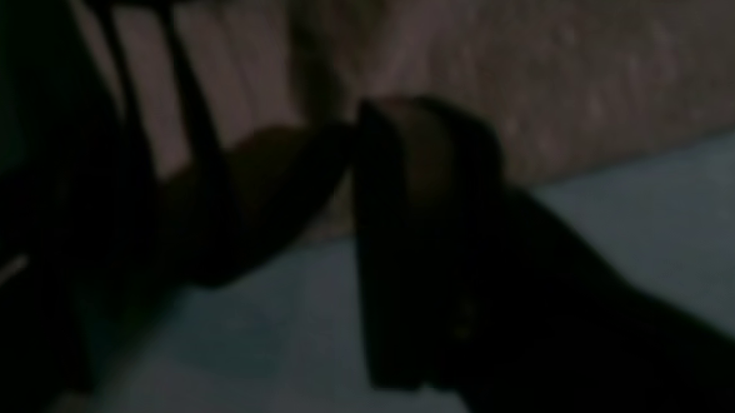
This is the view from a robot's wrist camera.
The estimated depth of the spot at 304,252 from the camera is 13 cm.
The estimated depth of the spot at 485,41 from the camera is 14 cm.
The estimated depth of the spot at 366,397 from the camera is 14 cm.
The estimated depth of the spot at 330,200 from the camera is 12 cm.
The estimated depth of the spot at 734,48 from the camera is 18 cm.
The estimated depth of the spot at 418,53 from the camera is 13 cm.
